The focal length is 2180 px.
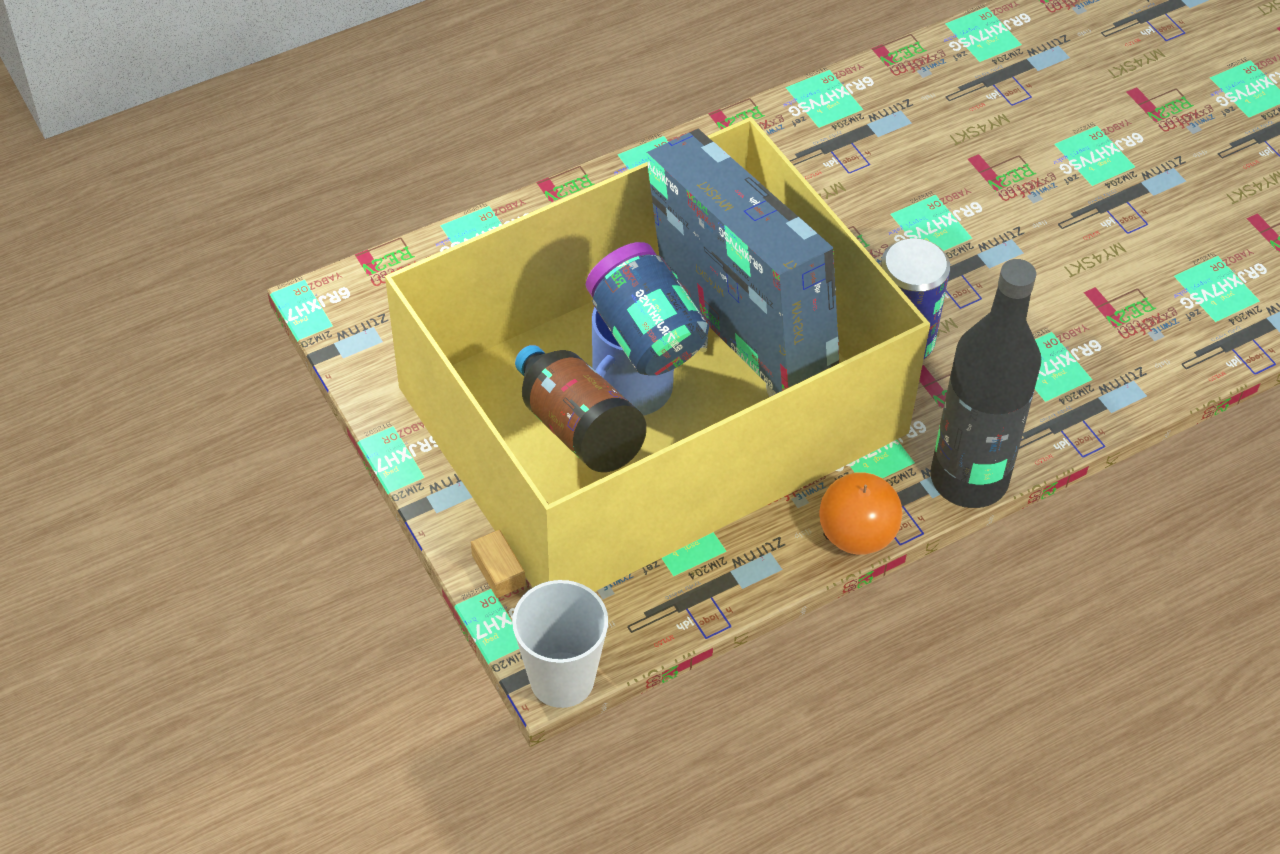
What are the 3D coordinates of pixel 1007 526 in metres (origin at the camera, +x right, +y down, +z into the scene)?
(0.525, 0.142, 3.115)

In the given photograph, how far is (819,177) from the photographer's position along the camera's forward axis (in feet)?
7.578

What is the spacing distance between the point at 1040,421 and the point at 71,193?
1.898 meters

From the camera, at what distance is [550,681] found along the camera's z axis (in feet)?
6.174

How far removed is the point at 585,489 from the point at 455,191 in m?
1.689

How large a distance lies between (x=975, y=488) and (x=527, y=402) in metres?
0.426

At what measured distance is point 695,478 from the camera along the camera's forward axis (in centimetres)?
195.1

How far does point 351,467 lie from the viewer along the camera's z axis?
3160mm

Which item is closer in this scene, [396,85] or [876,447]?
[876,447]

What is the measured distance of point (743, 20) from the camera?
12.196ft

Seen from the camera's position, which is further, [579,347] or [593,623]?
[579,347]

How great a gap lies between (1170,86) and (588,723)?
44.80 inches

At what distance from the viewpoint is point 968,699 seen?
9.676ft

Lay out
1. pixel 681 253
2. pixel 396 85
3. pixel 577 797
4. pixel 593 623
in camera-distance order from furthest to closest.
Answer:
pixel 396 85 → pixel 577 797 → pixel 681 253 → pixel 593 623

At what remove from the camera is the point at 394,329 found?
2.054 metres

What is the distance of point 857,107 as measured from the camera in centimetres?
237.1

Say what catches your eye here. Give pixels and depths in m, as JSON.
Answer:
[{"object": "bottle", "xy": [988, 397], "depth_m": 1.924}, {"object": "block", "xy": [498, 563], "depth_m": 1.990}]

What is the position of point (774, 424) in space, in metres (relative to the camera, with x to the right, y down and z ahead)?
(0.121, -0.002, 1.957)
